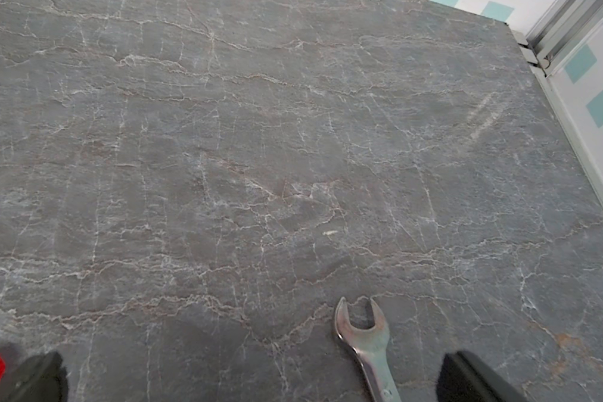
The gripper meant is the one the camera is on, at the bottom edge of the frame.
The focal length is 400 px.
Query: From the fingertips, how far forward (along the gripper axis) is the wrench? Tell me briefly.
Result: About 6.4 centimeters, forward only.
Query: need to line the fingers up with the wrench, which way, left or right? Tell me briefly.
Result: From what I can see, right.
